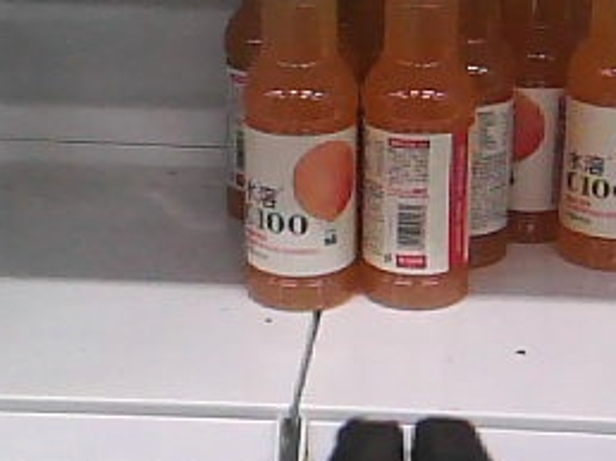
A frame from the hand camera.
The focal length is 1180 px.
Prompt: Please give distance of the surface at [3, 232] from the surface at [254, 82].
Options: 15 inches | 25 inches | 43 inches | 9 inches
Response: 9 inches

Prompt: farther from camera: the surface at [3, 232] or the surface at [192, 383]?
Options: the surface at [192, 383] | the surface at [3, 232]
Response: the surface at [3, 232]

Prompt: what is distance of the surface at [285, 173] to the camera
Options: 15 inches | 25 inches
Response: 25 inches

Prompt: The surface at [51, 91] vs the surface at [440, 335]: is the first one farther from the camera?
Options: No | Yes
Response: Yes

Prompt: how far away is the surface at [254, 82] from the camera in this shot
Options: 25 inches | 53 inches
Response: 25 inches

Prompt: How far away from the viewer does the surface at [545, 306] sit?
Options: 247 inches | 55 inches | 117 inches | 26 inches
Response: 26 inches

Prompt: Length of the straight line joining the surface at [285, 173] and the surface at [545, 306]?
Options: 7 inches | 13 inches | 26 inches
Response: 7 inches

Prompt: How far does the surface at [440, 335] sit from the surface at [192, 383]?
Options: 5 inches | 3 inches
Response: 5 inches

